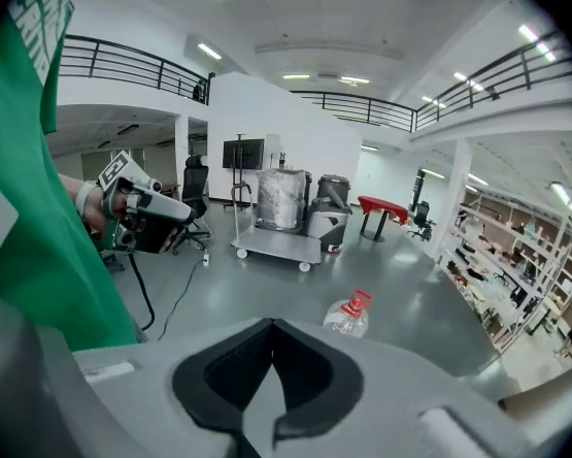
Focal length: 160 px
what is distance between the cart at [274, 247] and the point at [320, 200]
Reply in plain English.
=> I get 91 cm.
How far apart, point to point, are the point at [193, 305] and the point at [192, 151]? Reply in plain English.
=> roughly 329 cm
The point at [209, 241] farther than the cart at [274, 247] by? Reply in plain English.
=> 30 cm behind.
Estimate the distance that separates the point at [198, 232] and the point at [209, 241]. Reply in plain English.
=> Estimated: 23 cm.
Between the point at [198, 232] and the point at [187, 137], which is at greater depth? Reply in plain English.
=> I think the point at [187, 137].
